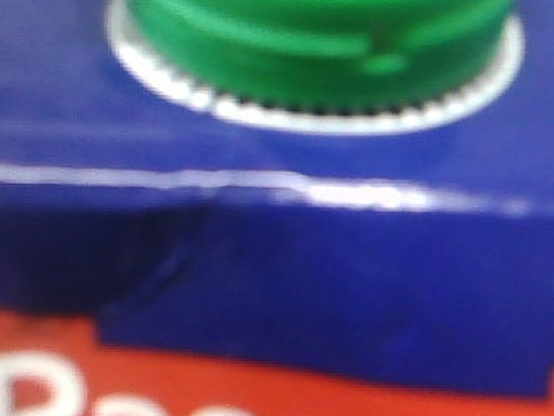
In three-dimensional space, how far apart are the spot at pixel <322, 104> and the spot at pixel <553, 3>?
1.1 inches
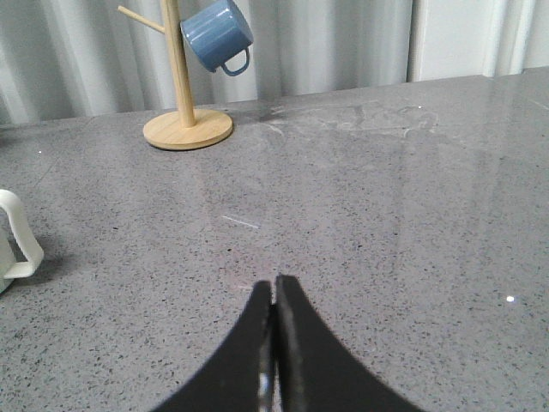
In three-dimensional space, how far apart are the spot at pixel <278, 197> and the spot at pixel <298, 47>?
14.7 inches
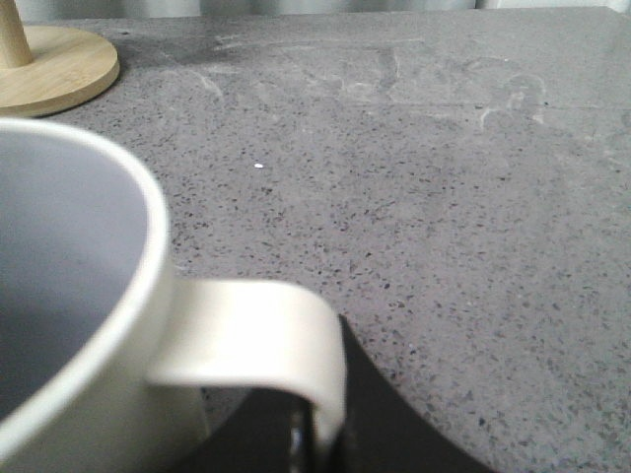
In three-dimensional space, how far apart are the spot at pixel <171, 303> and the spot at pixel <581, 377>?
5.4 inches
